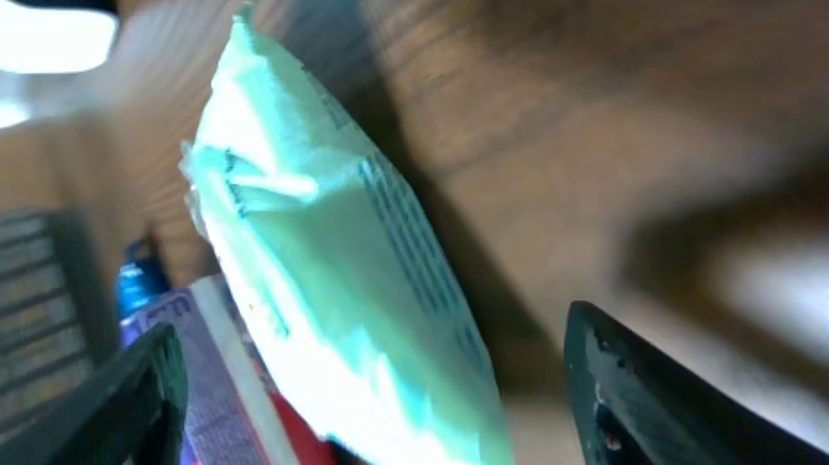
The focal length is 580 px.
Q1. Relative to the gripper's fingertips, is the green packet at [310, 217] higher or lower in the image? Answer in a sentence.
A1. In the image, the green packet at [310, 217] appears higher than the gripper's fingertips.

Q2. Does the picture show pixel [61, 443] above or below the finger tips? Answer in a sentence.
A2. In the picture, pixel [61, 443] is below the finger tips.

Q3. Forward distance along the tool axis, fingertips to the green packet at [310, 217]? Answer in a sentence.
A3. Looking down the gripper's axis, the fingertips are behind the green packet at [310, 217] by 3.6cm.

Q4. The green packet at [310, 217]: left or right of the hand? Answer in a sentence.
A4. The side of the gripper that the green packet at [310, 217] is on is the left.

